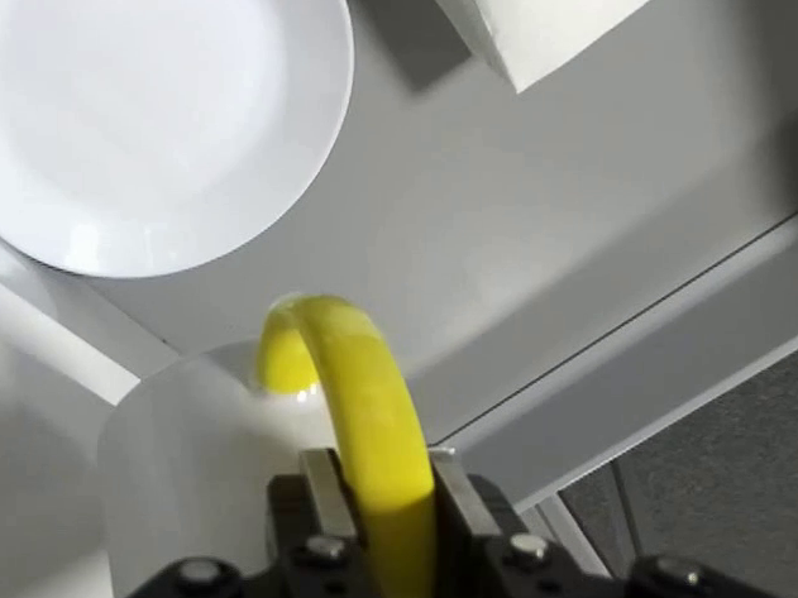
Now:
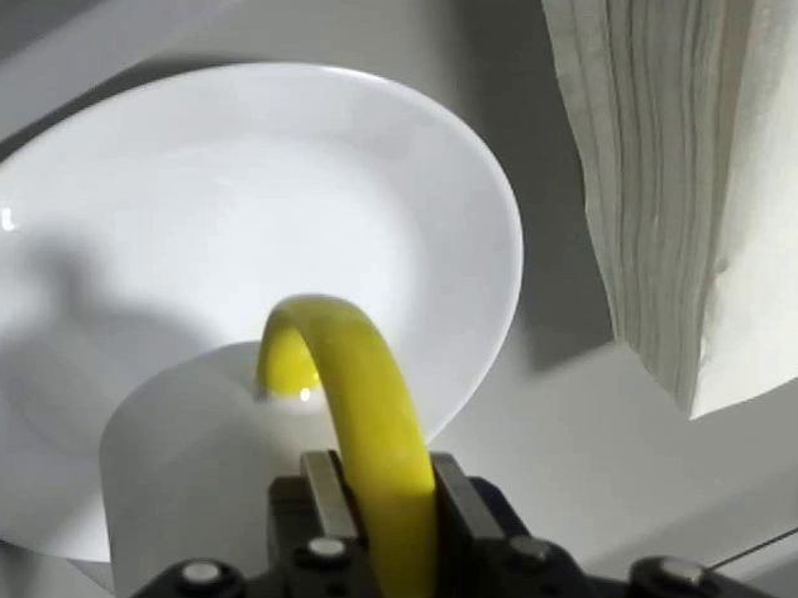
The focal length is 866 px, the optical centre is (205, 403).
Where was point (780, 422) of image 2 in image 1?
[682, 119]
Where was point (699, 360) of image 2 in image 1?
[491, 35]
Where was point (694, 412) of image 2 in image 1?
[517, 84]
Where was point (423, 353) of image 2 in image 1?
[302, 77]
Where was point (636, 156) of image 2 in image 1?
out of view
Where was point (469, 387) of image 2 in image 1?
[343, 98]
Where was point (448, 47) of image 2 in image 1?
out of view
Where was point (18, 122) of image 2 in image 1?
out of view
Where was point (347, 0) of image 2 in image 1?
out of view
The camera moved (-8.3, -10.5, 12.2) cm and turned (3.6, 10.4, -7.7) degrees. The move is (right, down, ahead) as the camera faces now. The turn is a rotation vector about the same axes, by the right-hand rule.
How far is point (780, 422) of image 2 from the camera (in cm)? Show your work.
Same point in image 1: (682, 119)
Lens distortion: small
Without the rotation = (682, 119) rotated by (-3.6, -10.4, 7.7) degrees = (515, 248)
Shift in x = 515 - 780 = -265 px
Pixels from centre = 515 - 205 = 310 px
Depth = (focal length * move right - pixels from centre * move ahead) / shift = (866 * (-8.3) - 310 * 12.2) / (-265) = (-7187.8 - 3782) / (-265) = -10969.8 / (-265) = 41.4 cm
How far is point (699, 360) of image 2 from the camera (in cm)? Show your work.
Same point in image 1: (491, 35)
Lens distortion: small
Without the rotation = (491, 35) rotated by (-3.6, -10.4, 7.7) degrees = (360, 141)
Shift in x = 360 - 699 = -339 px
Pixels from centre = 360 - 205 = 155 px
Depth = (focal length * move right - pixels from centre * move ahead) / shift = (866 * (-8.3) - 155 * 12.2) / (-339) = (-7187.8 - 1891) / (-339) = -9078.8 / (-339) = 26.8 cm
